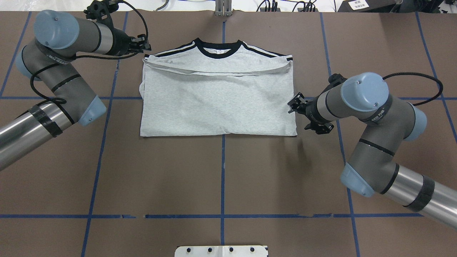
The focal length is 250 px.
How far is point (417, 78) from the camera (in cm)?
93.4
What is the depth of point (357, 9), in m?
1.087
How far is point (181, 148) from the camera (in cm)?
82.9
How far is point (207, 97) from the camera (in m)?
0.889
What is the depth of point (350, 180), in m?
0.546
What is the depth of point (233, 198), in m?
0.772
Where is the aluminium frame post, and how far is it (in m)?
(223, 8), 0.991 m
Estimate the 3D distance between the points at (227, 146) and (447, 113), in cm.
79.4
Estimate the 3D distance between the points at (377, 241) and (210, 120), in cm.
62.8
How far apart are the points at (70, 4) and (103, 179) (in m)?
0.912
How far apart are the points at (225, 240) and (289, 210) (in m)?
0.212
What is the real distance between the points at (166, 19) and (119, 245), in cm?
84.5
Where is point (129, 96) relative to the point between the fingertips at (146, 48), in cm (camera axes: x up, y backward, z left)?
-14.8, -7.7, 8.4
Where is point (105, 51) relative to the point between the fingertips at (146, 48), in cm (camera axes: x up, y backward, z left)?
-6.6, 18.3, 4.2
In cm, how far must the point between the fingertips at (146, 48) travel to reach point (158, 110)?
20.6
